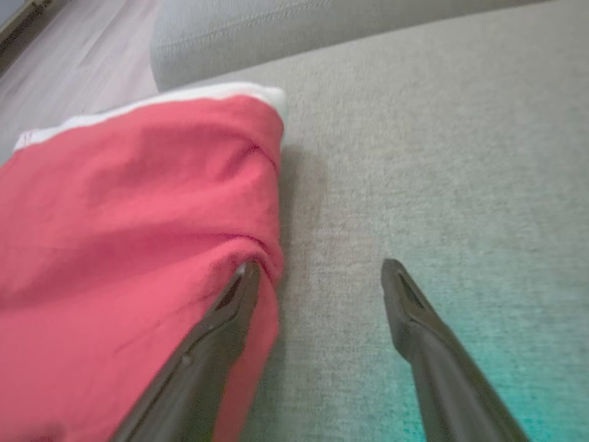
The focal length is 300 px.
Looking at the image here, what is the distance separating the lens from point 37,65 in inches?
74.46

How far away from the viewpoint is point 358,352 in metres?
0.098

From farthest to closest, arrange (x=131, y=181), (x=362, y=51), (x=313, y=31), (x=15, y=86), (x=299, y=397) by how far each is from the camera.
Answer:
(x=15, y=86) > (x=313, y=31) > (x=362, y=51) > (x=131, y=181) > (x=299, y=397)

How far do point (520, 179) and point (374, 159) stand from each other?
0.196ft

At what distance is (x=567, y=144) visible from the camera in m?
0.115

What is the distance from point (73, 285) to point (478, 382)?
13.8 centimetres

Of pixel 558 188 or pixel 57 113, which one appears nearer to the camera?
pixel 558 188

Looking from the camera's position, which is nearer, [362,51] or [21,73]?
[362,51]

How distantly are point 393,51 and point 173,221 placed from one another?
0.549ft

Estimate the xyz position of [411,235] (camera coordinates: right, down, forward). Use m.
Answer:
(0.045, 0.006, 0.115)

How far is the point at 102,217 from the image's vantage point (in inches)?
4.63

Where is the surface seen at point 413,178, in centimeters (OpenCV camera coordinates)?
(5.1, -1.8, 12.9)

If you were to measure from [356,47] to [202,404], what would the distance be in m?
0.218

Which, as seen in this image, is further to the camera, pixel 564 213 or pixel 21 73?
pixel 21 73

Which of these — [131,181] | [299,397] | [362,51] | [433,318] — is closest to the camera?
[433,318]

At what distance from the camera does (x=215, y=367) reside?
0.234ft

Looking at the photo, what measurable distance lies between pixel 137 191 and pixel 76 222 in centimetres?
2.6

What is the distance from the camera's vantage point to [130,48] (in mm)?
1478

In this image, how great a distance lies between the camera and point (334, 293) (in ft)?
0.367

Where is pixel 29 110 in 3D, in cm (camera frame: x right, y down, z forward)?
(-126.5, -52.6, 152.7)

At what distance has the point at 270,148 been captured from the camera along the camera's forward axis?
0.121 metres

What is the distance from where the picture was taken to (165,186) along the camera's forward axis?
120 millimetres
